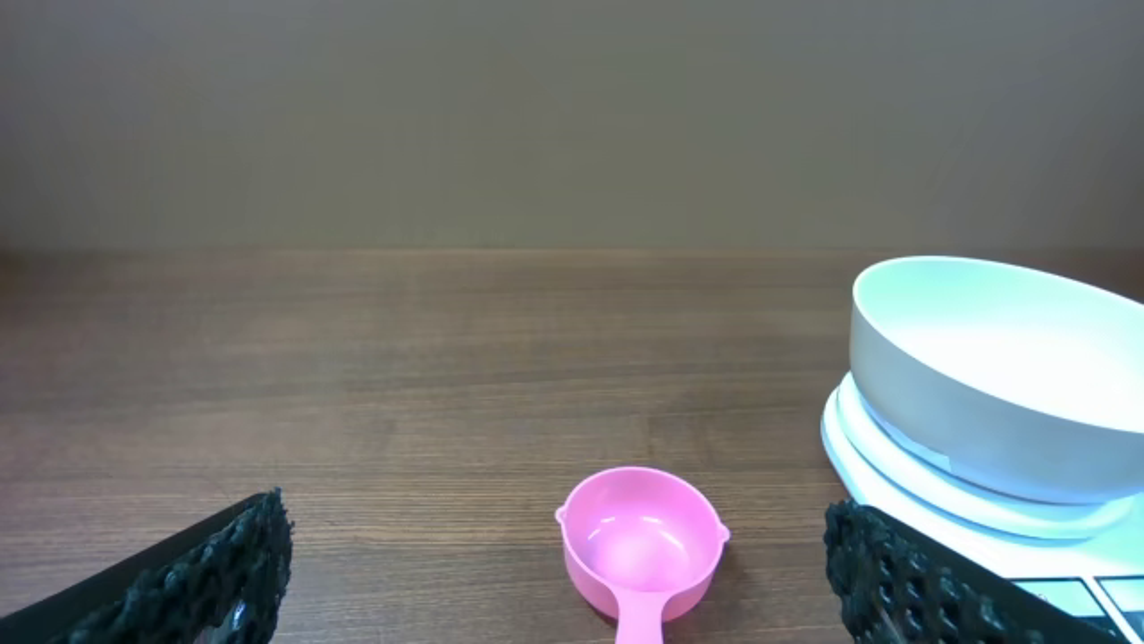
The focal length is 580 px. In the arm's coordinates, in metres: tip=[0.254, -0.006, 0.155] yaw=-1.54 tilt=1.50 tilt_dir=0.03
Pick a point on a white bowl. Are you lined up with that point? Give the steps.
White bowl: at (998, 347)
Spot straight below the gripper: below the image
Offset right in the image ~ 0.269 m
Offset up in the image ~ 0.242 m
Image right, in the arm's axes = (cos(yaw), sin(yaw)) = (cos(-1.54), sin(-1.54)) = (0.031, -1.000)
Image up, in the arm's axes = (-sin(yaw), cos(yaw)) = (1.000, 0.031)
Move = offset right * image right + offset up * image up = 0.269 * (0.031, -1.000) + 0.242 * (1.000, 0.031) = (0.250, -0.261) m
Goal = tip + move = (0.254, -0.006) + (0.250, -0.261) = (0.504, -0.267) m
Distance to move = sqrt(0.250**2 + (-0.261)**2) = 0.361 m
Lined up (within 0.02 m)? 0.361 >= 0.02, so no
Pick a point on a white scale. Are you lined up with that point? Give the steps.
White scale: at (1066, 548)
Spot straight below the gripper: below the image
Offset right in the image ~ 0.234 m
Offset up in the image ~ 0.117 m
Image right, in the arm's axes = (cos(yaw), sin(yaw)) = (cos(-1.54), sin(-1.54)) = (0.031, -1.000)
Image up, in the arm's axes = (-sin(yaw), cos(yaw)) = (1.000, 0.031)
Move = offset right * image right + offset up * image up = 0.234 * (0.031, -1.000) + 0.117 * (1.000, 0.031) = (0.124, -0.230) m
Goal = tip + move = (0.254, -0.006) + (0.124, -0.230) = (0.378, -0.236) m
Distance to move = sqrt(0.124**2 + (-0.230)**2) = 0.261 m
Lined up (within 0.02 m)? 0.261 >= 0.02, so no
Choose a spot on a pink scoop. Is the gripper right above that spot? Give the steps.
Pink scoop: at (646, 533)
Spot straight below the gripper: below the image
Offset right in the image ~ 0.038 m
Offset up in the image ~ 0.133 m
Image right, in the arm's axes = (cos(yaw), sin(yaw)) = (cos(-1.54), sin(-1.54)) = (0.031, -1.000)
Image up, in the arm's axes = (-sin(yaw), cos(yaw)) = (1.000, 0.031)
Move = offset right * image right + offset up * image up = 0.038 * (0.031, -1.000) + 0.133 * (1.000, 0.031) = (0.134, -0.034) m
Goal = tip + move = (0.254, -0.006) + (0.134, -0.034) = (0.388, -0.040) m
Distance to move = sqrt(0.134**2 + (-0.034)**2) = 0.138 m
Lined up (within 0.02 m)? 0.138 >= 0.02, so no
